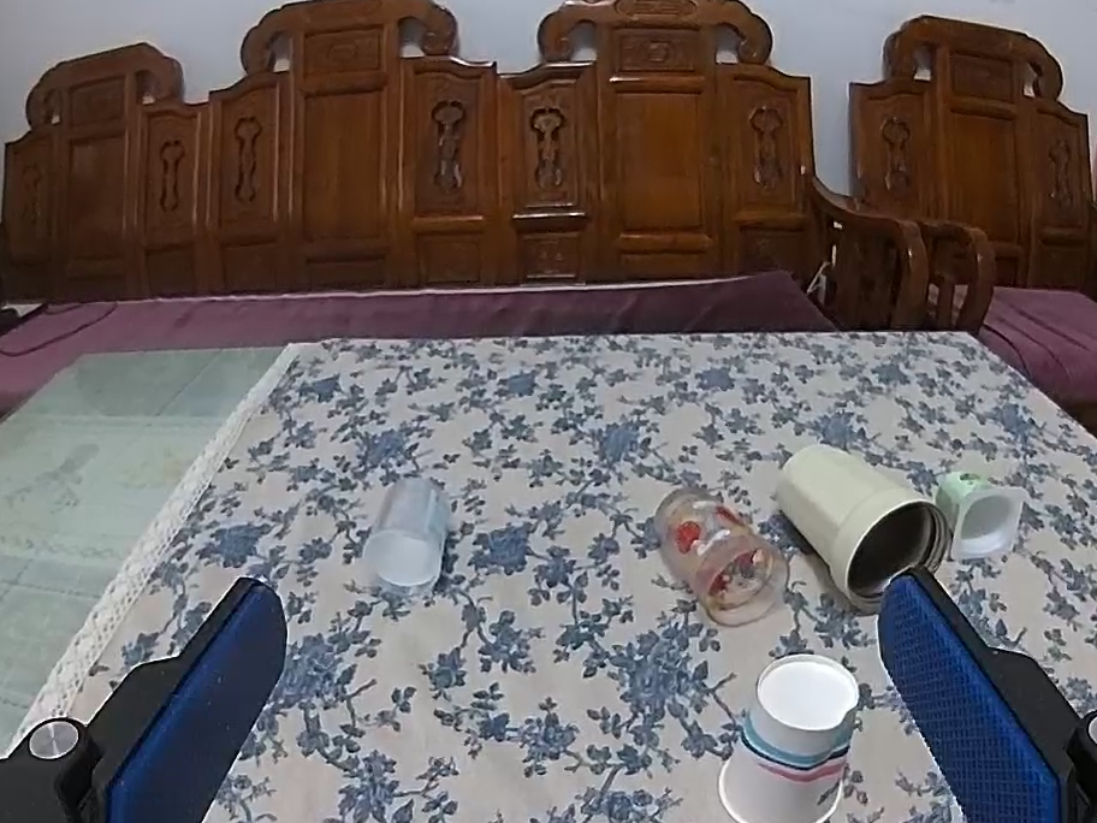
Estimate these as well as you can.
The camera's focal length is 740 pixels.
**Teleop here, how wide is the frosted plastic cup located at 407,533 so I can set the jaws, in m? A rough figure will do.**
Around 0.06 metres, I'd say.

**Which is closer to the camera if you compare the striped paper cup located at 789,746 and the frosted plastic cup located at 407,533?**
It's the striped paper cup.

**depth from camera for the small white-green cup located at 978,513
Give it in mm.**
It's 537 millimetres away.

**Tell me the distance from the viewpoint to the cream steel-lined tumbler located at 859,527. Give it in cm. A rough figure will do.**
Its depth is about 47 centimetres.

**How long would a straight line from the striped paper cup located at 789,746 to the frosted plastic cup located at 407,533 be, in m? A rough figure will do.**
Approximately 0.31 metres.

